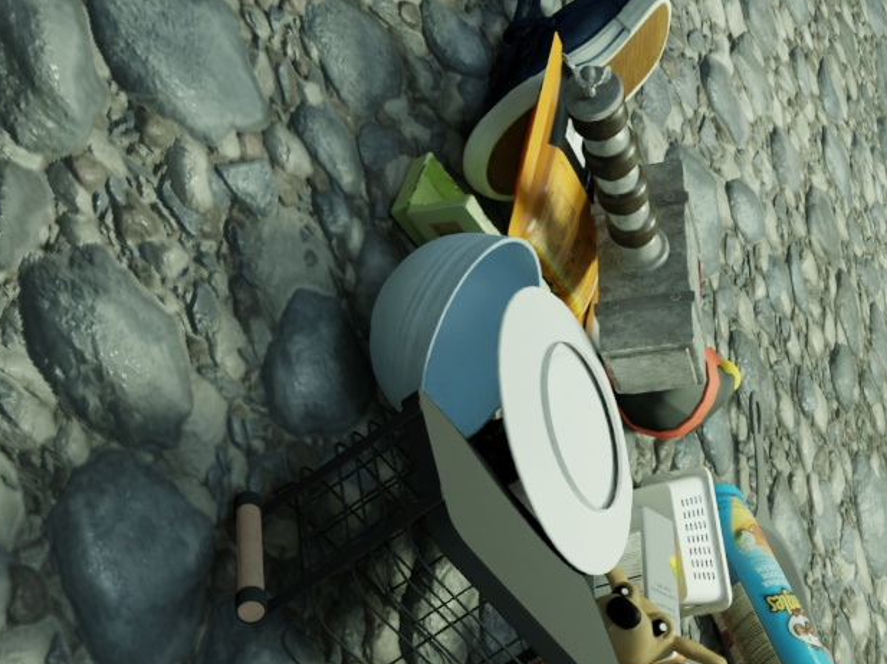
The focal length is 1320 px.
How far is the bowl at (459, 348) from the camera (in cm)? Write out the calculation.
Edge pixels: (518, 240), (452, 423)
Actual size: about 13.6 cm
Apparent size = sqrt((518 - 452)^2 + (423 - 240)^2) = 195 px
Depth = focal length * actual size / apparent size = 1320 * 13.6 / 195 = 92.1 cm
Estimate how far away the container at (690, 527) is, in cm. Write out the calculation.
Edge pixels: (671, 472), (695, 615)
Actual size: about 12.6 cm
Apparent size = sqrt((695 - 671)^2 + (615 - 472)^2) = 145 px
Depth = focal length * actual size / apparent size = 1320 * 12.6 / 145 = 114.7 cm
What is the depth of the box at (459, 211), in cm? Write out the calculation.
Edge pixels: (401, 185), (595, 306)
Actual size: about 17.6 cm
Apparent size = sqrt((595 - 401)^2 + (306 - 185)^2) = 229 px
Depth = focal length * actual size / apparent size = 1320 * 17.6 / 229 = 101.4 cm
